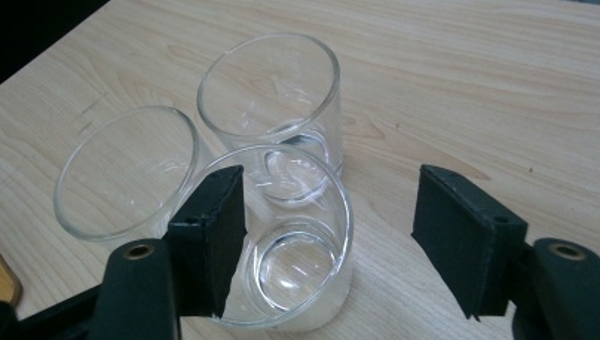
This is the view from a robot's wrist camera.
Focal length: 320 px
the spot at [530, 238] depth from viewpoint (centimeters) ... 17.7
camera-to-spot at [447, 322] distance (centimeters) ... 16.5
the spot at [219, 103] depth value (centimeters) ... 17.3
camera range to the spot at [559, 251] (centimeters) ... 6.5
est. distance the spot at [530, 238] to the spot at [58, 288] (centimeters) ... 30.0
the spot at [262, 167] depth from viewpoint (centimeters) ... 15.7
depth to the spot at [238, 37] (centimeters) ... 32.4
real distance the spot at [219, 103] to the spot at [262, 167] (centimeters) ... 4.5
